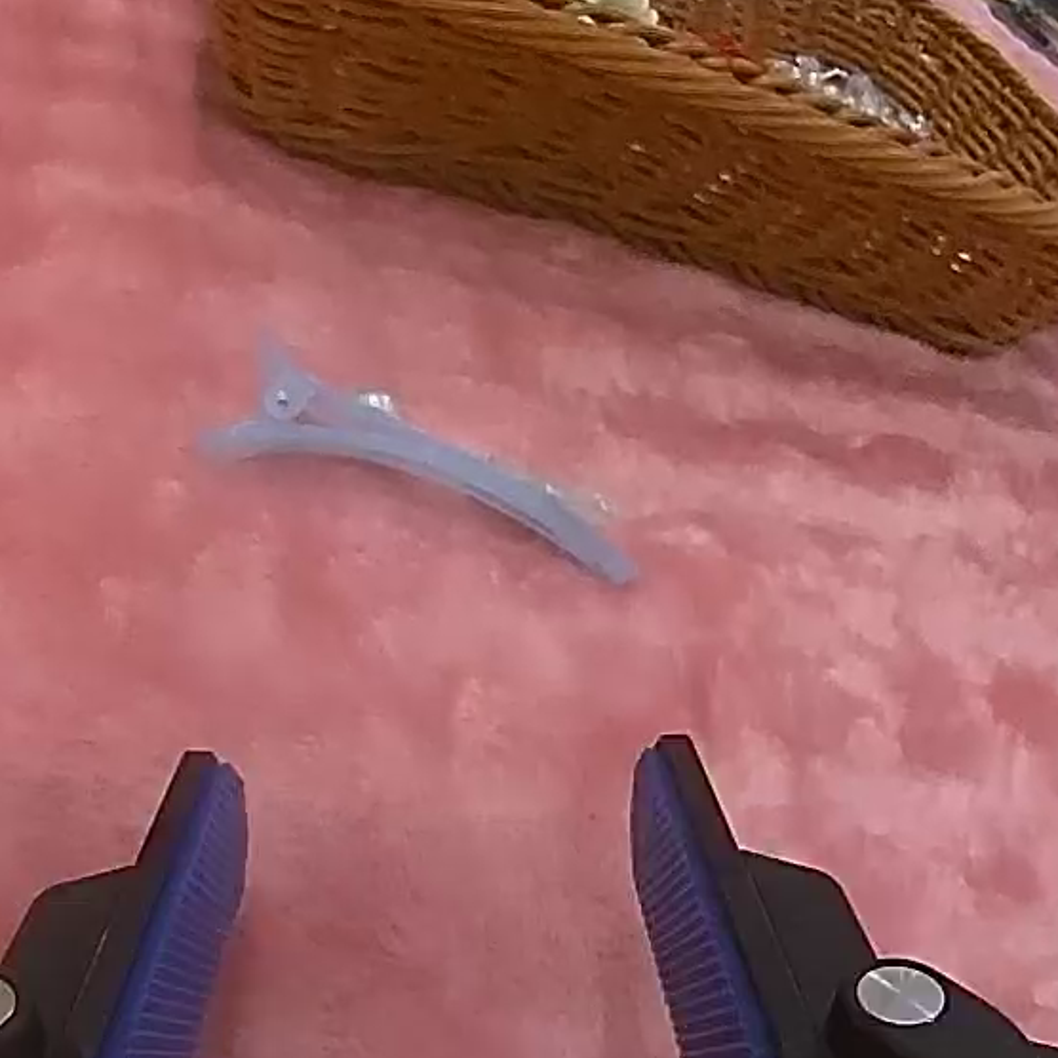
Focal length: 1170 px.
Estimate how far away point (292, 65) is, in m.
0.241
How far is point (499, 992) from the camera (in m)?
0.137
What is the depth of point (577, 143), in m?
0.261
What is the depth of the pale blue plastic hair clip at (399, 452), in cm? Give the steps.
True size ≈ 6.4 cm
Endpoints: (256, 406), (600, 517)
Size in the image = √((600 - 256)² + (517 - 406)²) = 361 px
Distance from the camera = focal length × true size / size in the image = 1170 × 6.4 / 361 = 20.7 cm
